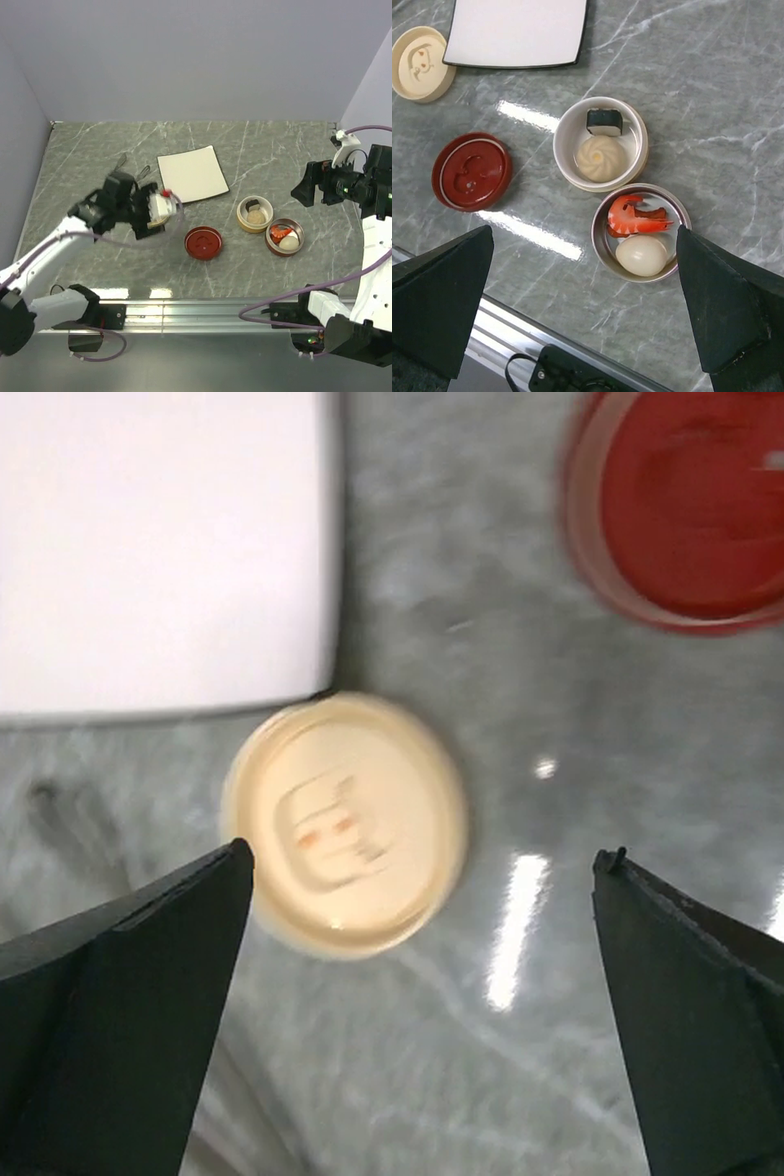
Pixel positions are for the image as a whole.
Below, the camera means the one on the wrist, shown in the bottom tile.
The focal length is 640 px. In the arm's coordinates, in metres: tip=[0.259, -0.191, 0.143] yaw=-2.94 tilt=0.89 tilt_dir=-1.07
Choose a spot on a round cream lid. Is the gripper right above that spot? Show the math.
Round cream lid: at (345, 826)
Going straight down, the gripper lands at: (541, 817)
Offset right in the picture ~ -0.089 m
Offset up in the picture ~ -0.007 m
Picture right, in the arm's axes = (cos(yaw), sin(yaw)) = (cos(-2.94), sin(-2.94)) = (-0.980, -0.200)
Picture up, in the arm's axes = (-sin(yaw), cos(yaw)) = (0.200, -0.980)
Move = offset right * picture right + offset up * picture up = -0.089 * (-0.980, -0.200) + (-0.007) * (0.200, -0.980) = (0.086, 0.025) m
Goal = tip + move = (0.259, -0.191) + (0.086, 0.025) = (0.345, -0.166) m
Distance to move = sqrt(0.086**2 + 0.025**2) = 0.090 m
Lined up (within 0.02 m)? 0.090 >= 0.02, so no
